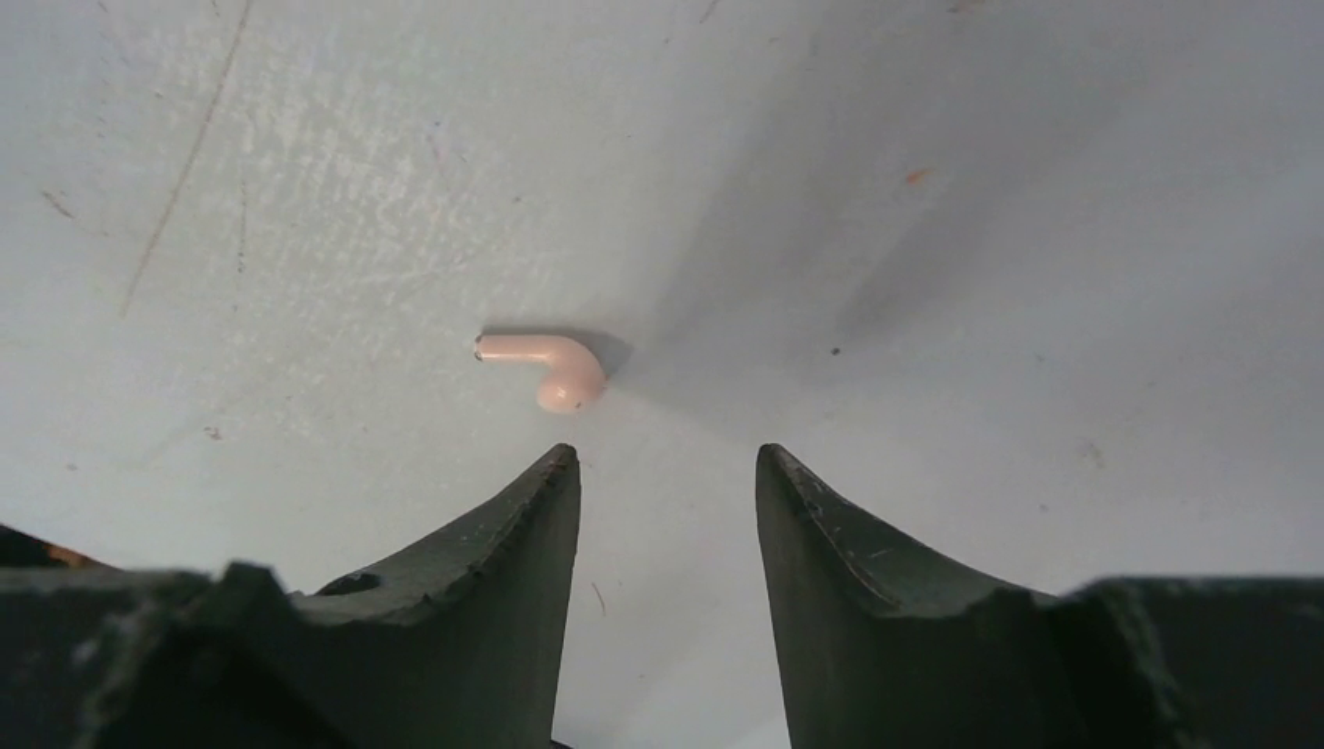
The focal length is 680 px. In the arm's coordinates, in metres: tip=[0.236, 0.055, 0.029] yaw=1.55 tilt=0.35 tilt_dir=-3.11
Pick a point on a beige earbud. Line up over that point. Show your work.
Beige earbud: at (555, 361)
Spot straight below the gripper: (666, 396)
Error right in the picture ≈ -0.026 m
Error up in the picture ≈ 0.011 m
Picture right, in the arm's axes = (cos(yaw), sin(yaw)) = (cos(1.55), sin(1.55)) = (0.021, 1.000)
Picture up, in the arm's axes = (-sin(yaw), cos(yaw)) = (-1.000, 0.021)
Move = error right · picture right + error up · picture up = -0.026 · (0.021, 1.000) + 0.011 · (-1.000, 0.021) = (-0.012, -0.026) m
Target = tip + move = (0.236, 0.055) + (-0.012, -0.026) = (0.224, 0.029) m
Length of the move = √((-0.012)² + (-0.026)²) = 0.029 m
Lined up before the move (within 0.02 m)? 0.029 ≥ 0.02, so no
